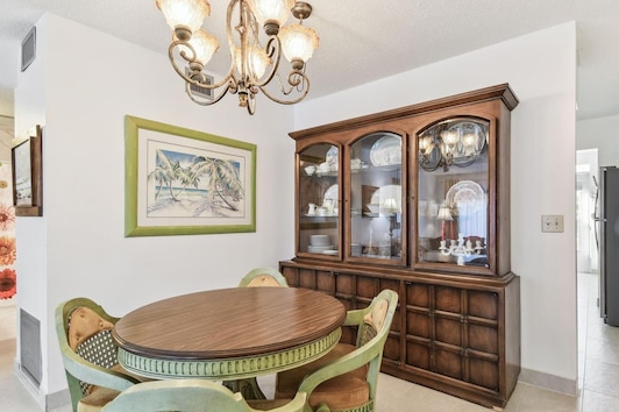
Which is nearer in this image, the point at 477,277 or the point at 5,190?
the point at 477,277

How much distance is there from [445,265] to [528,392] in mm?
1015

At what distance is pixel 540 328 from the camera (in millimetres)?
2350

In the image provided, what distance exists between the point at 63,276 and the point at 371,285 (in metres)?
2.13

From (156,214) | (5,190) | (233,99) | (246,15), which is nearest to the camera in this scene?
(246,15)

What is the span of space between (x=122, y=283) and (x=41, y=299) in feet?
1.53

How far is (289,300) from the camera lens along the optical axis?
1.90 meters

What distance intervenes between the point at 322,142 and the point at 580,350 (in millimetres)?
2968

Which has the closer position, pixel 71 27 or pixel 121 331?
pixel 121 331

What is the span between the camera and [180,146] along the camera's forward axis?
288 cm

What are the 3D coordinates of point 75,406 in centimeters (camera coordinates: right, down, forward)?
(-98, 85, 146)

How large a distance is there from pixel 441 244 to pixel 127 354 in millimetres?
2129

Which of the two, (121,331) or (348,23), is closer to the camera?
(121,331)

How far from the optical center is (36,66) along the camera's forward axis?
7.87ft

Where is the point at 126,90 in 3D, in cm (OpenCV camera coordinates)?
(-134, -85, 263)

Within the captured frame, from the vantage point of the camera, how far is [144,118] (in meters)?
2.71

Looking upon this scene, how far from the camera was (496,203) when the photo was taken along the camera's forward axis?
2.22 m

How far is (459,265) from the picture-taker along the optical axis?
237 cm

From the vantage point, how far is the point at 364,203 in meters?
3.06

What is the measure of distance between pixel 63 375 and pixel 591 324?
16.0ft

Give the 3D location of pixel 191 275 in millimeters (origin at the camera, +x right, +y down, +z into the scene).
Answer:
(-984, 586, 2917)

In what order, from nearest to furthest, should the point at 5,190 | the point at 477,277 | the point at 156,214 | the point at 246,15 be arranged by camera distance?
the point at 246,15 → the point at 477,277 → the point at 156,214 → the point at 5,190

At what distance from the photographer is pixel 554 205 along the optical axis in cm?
232
